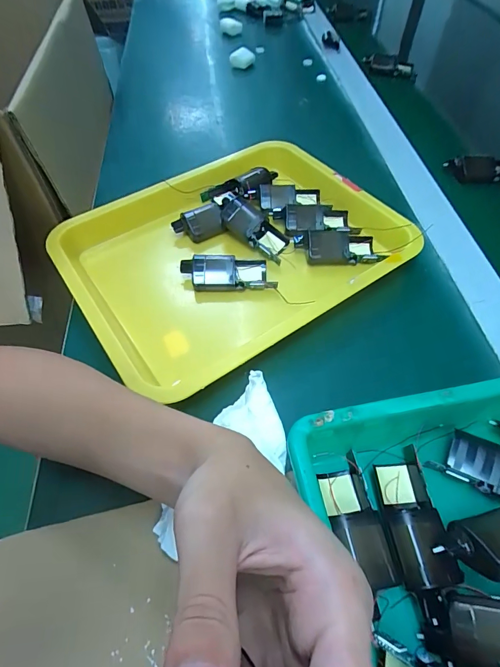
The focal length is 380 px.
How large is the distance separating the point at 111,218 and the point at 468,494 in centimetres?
43.5

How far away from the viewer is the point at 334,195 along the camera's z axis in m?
0.47

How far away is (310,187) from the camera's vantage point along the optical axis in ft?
1.56

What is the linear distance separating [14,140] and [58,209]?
79 millimetres

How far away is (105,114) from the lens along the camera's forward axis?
0.94 meters

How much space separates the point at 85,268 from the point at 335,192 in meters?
0.31

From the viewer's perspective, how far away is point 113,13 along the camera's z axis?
1.65m

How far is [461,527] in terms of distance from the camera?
0.24 meters

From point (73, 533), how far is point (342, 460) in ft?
0.66

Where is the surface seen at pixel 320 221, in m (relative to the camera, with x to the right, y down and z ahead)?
(0.078, -0.125, 0.428)

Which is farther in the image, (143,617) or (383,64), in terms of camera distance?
(383,64)

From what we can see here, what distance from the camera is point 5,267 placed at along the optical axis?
1.162ft

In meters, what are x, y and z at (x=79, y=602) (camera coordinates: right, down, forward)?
(-0.109, 0.173, 0.245)

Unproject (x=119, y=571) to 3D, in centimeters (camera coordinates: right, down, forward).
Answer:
(-8.7, 15.8, 25.5)

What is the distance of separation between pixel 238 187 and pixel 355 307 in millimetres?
225

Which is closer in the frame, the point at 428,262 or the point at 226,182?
the point at 428,262

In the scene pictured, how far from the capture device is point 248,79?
788mm

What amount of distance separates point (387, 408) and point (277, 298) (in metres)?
0.17

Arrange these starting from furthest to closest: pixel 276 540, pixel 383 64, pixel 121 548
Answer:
pixel 383 64
pixel 121 548
pixel 276 540

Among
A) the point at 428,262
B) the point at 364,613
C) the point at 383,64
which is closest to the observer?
the point at 364,613

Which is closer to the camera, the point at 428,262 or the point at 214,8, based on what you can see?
the point at 428,262

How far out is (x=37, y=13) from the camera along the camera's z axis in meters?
0.65

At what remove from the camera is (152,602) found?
0.799ft
